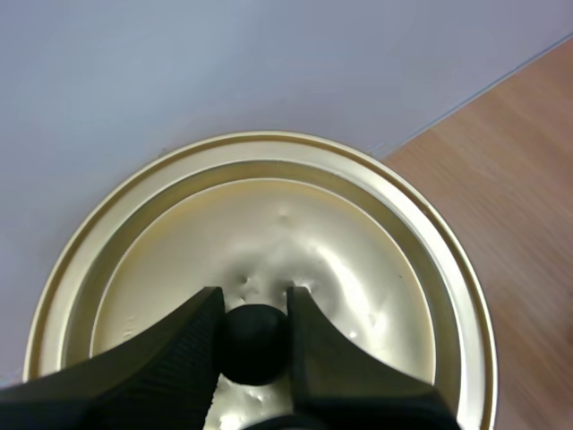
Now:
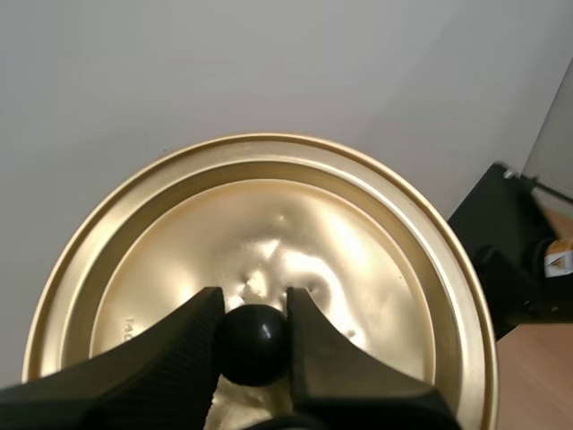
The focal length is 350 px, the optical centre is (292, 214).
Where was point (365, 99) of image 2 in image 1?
out of view
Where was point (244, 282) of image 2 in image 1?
moved
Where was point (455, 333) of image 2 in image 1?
moved
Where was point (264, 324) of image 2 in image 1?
moved
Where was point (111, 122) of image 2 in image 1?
out of view
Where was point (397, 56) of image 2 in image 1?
out of view
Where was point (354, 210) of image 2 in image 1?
moved
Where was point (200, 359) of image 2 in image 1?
on the gripper
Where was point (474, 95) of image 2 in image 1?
out of view
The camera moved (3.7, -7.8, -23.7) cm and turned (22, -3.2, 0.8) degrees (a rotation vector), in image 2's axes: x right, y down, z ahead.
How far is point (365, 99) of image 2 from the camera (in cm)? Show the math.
Same point in image 1: out of view, so can't triangulate
Estimated depth ≈ 34.4 cm
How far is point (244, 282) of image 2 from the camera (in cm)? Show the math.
Same point in image 1: it moved, so can't triangulate
Estimated depth ≈ 13.8 cm
